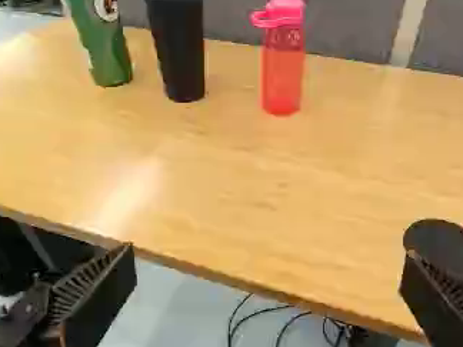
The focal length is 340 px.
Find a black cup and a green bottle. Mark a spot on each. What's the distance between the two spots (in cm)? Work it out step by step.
Black cup: at (175, 43), depth ≈ 53.3 cm
Green bottle: at (96, 19), depth ≈ 56.4 cm
Offset in the image plane ≈ 14.9 cm
Depth offset = 56.4 - 53.3 = 3.1 cm
Total distance = √(offset in the image plane² + depth offset²) = √(14.9² + 3.1²) = 15.2 cm
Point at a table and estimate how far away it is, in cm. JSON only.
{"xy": [227, 166], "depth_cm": 47.8}
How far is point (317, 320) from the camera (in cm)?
101.5
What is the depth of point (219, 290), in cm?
108.2
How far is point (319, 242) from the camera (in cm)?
37.9
